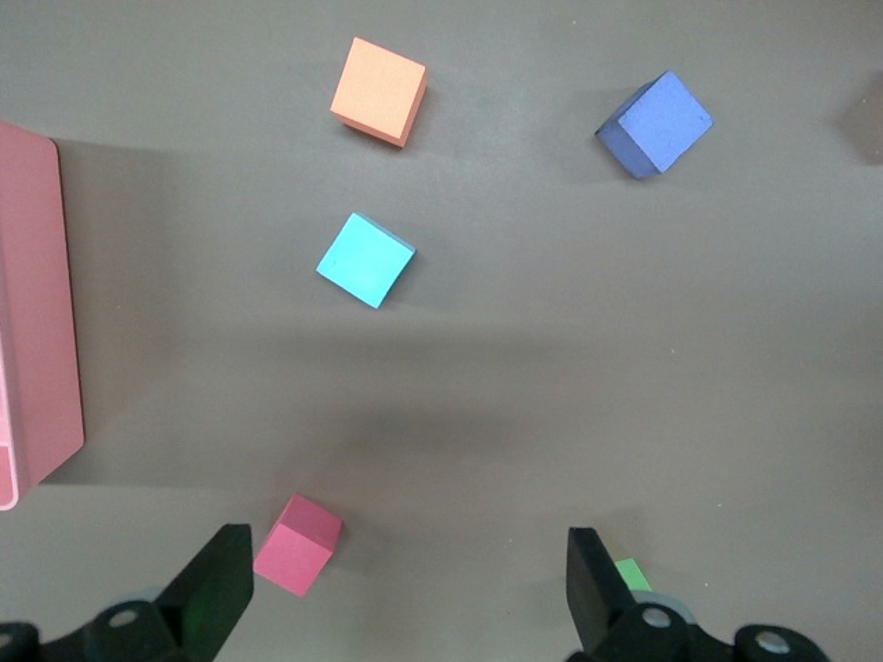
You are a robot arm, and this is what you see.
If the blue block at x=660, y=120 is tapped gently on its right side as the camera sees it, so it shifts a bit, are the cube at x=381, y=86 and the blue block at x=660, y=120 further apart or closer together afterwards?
closer together

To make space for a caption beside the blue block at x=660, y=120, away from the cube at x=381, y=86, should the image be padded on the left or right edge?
right

